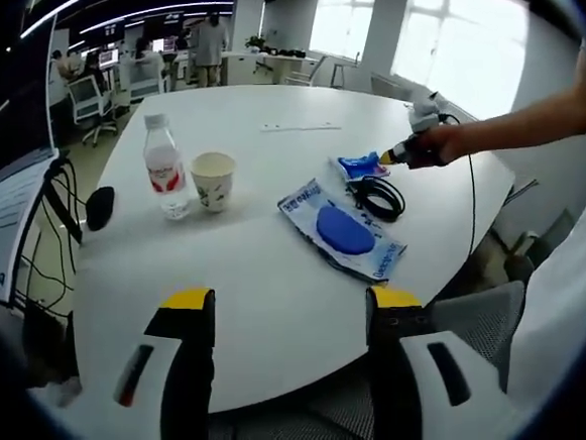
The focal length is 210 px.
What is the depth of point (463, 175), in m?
0.64
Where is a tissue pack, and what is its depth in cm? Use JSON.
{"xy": [361, 166], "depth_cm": 47.7}
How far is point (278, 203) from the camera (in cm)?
35.4
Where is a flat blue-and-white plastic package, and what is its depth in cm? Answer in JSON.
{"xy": [343, 232], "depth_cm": 33.3}
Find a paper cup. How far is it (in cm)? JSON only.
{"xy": [213, 180], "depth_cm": 28.9}
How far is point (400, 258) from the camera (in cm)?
32.0
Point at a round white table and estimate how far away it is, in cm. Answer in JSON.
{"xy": [264, 289], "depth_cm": 25.9}
